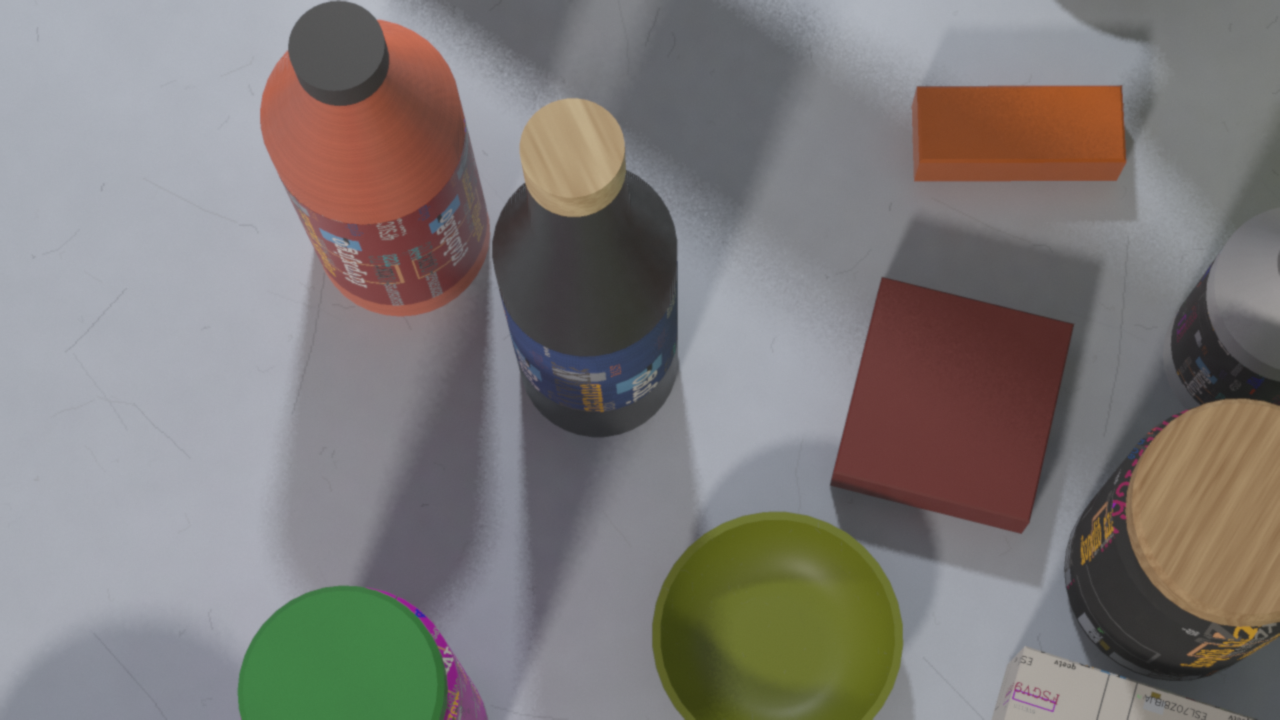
Which is farther away in this picture, the jar at (1184, 545) or the block at (1018, 133)?
[a] the block
[b] the jar
[a]
Find the depth of the spot at (147, 429).
[a] 1762 mm
[b] 3468 mm
[c] 455 mm
[d] 895 mm
[d]
What's the z-distance of the box at (952, 405) from the camera?
[a] 1405 mm
[b] 869 mm
[b]
What is the direct line distance between the box at (952, 405) and the block at (1018, 133)?
[a] 56 mm
[b] 109 mm
[c] 215 mm
[b]
